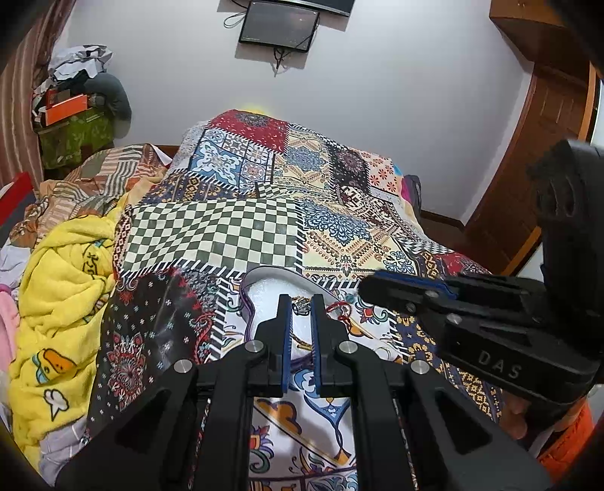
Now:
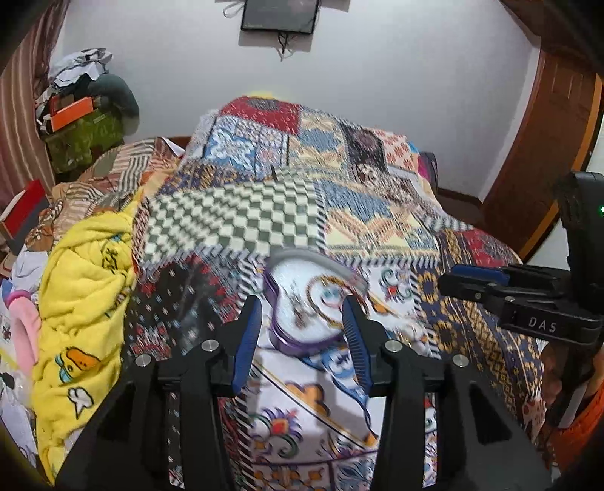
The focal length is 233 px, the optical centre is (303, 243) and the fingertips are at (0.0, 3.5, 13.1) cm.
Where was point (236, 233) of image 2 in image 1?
[215, 248]
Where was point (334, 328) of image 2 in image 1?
[307, 348]
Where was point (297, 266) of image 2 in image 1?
[274, 285]
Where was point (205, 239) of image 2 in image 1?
[184, 252]
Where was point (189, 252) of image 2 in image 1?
[167, 264]
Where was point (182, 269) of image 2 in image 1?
[160, 281]
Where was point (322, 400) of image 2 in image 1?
[294, 418]
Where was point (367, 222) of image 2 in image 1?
[346, 244]
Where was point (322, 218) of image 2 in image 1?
[301, 238]
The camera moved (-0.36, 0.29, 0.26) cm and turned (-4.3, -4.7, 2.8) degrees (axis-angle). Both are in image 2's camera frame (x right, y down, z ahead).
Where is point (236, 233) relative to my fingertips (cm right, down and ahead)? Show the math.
Same point in image 1: (215, 248)
Lens distortion: small
Corrected for the turn = (215, 248) rotated by (4.3, 4.7, -2.8) degrees = (236, 234)
Disparity in y = 234 - 233 = 1 px, too small to triangulate
Estimated depth ≈ 25.5 cm
Right of the camera ≈ -7.5 cm
Down from the camera ≈ -1.2 cm
Offset = (right, down, depth) - fingertips = (-7.5, -1.2, 25.5) - (0.0, 3.5, 13.1) = (-7.5, -4.7, 12.4) cm
Between the fingers? no
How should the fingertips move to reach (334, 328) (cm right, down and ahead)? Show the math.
Same point in image 1: (307, 348)
Lens distortion: small
Corrected for the turn = (307, 348) rotated by (4.3, 4.7, -2.8) degrees = (330, 327)
Disparity in x = 330 - 334 = -4 px, too small to triangulate
Estimated depth ≈ 17.9 cm
Right of the camera ≈ 2.5 cm
Down from the camera ≈ 6.9 cm
Offset = (right, down, depth) - fingertips = (2.5, 6.9, 17.9) - (0.0, 3.5, 13.1) = (2.5, 3.4, 4.8) cm
Between the fingers? no
